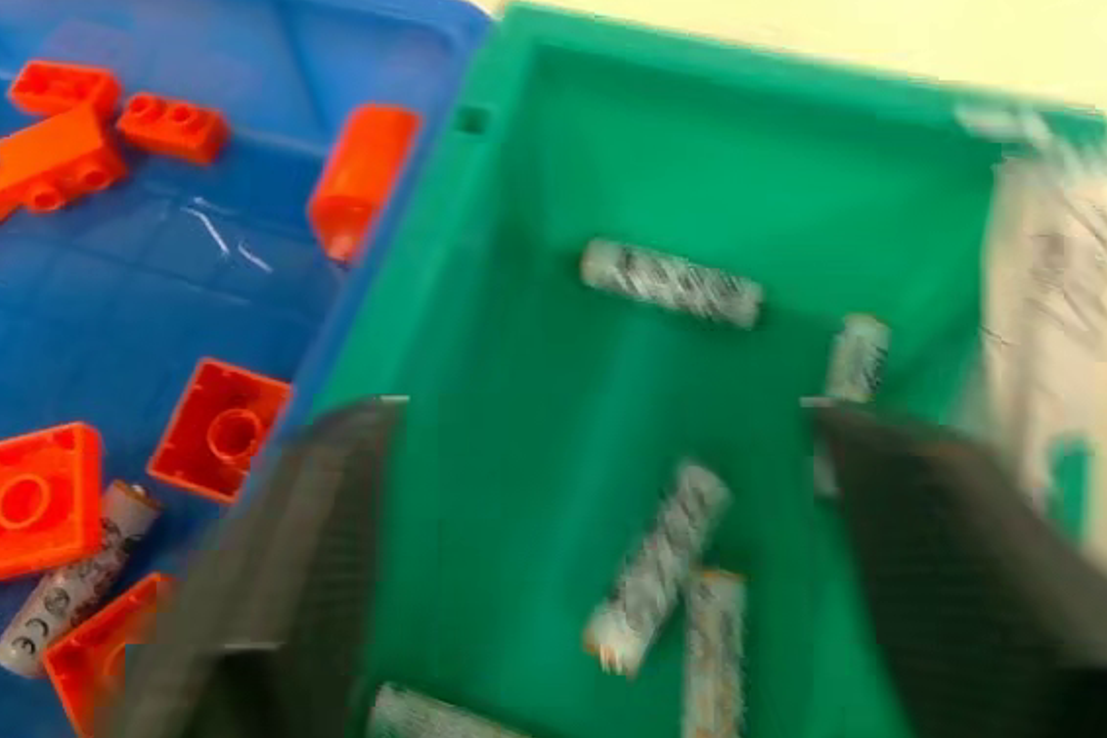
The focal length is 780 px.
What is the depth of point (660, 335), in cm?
21.6
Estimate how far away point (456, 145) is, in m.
0.160
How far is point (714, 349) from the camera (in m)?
0.213
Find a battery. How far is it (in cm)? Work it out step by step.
Location: (69, 576)
Edge pixels: (58, 568), (101, 599)
Span in the image = √((101 - 58)² + (599 - 568)²) = 53 px
Real span ≈ 1.3 cm
Distance from the camera = focal length · real span / span in the image = 780 · 1.3 / 53 = 19.1 cm
